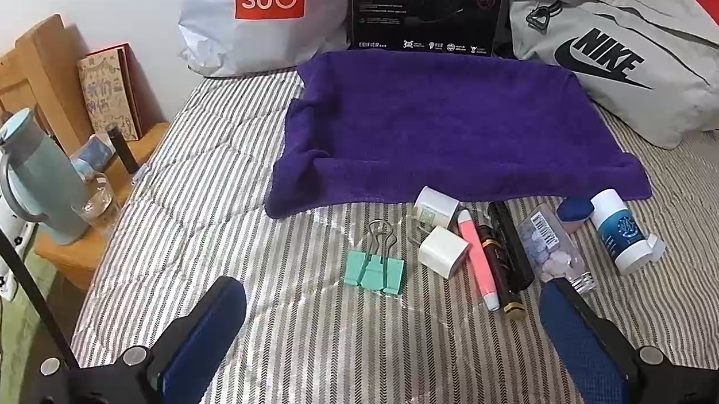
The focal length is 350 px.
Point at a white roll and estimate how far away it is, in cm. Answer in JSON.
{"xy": [436, 205], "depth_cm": 27.5}
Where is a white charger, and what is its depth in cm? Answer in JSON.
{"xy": [444, 249], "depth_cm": 24.9}
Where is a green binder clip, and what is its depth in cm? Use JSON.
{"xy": [373, 271], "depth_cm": 24.9}
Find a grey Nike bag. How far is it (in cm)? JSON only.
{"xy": [628, 61], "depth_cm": 35.8}
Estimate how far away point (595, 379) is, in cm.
6.7
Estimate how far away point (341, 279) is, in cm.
25.5
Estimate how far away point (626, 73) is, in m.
0.365
